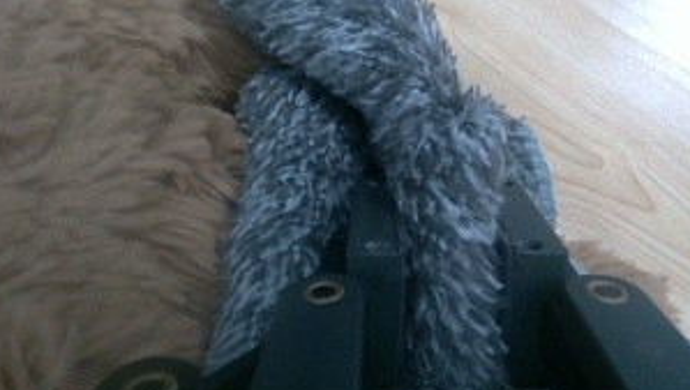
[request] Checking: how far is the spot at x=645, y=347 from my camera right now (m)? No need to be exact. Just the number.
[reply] 0.06
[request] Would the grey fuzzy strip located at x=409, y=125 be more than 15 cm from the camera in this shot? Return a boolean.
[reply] False
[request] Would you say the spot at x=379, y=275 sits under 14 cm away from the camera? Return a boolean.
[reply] True
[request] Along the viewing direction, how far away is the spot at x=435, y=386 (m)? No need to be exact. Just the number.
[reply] 0.08
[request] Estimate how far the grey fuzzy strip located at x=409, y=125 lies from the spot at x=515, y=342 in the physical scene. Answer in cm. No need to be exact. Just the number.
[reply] 4
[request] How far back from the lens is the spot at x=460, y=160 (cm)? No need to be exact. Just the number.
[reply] 8
